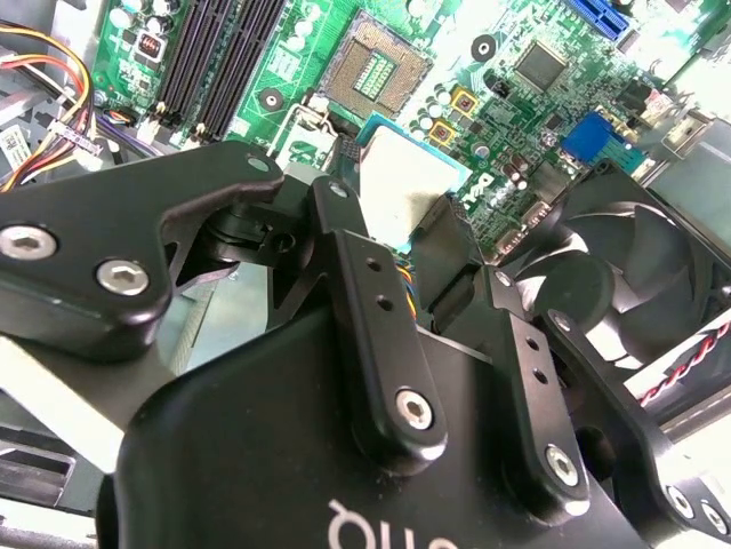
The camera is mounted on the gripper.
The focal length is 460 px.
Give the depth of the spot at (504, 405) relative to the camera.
8.5 centimeters

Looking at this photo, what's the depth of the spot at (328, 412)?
6.7 centimeters

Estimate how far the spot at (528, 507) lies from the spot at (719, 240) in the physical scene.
15.3 centimeters

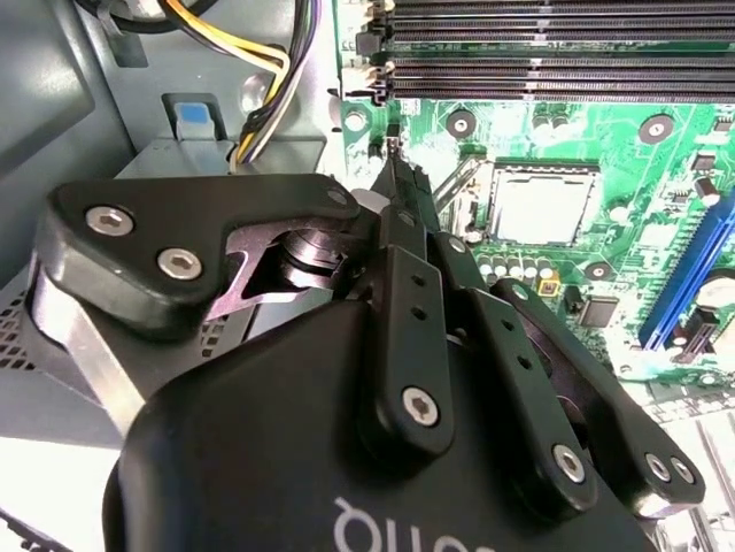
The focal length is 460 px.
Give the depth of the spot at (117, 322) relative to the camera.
7.3 centimeters

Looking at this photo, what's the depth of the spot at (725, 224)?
18.7 centimeters

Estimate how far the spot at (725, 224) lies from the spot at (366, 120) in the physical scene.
15.5 centimeters

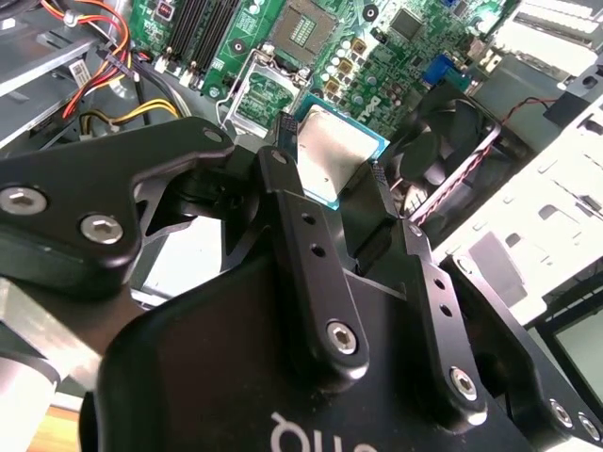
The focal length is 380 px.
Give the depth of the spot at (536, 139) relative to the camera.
19.5 centimeters

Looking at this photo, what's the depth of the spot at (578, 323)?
139.1 centimeters

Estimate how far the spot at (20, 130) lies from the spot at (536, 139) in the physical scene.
31.3 centimeters

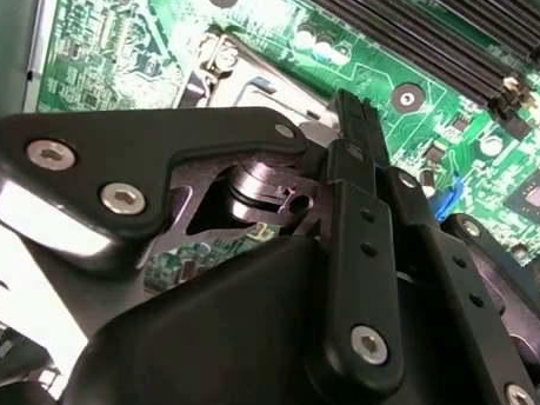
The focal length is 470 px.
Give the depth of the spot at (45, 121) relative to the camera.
8.3 centimeters

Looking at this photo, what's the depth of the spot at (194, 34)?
16.9 centimeters

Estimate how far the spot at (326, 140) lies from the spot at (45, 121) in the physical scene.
8.0 centimeters

